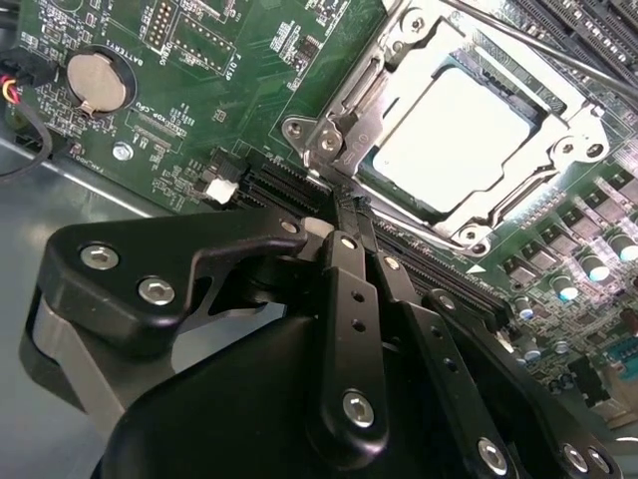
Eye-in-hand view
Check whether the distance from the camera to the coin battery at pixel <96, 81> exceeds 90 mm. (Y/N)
Y
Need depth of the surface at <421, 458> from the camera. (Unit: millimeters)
67
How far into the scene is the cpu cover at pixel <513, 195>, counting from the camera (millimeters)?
150
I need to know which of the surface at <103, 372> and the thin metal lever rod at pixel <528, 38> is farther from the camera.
thin metal lever rod at pixel <528, 38>
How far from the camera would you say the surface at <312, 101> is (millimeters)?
139
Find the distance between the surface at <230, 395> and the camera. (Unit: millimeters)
63
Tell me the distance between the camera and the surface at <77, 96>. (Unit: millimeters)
138
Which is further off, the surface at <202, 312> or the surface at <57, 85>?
surface at <57, 85>
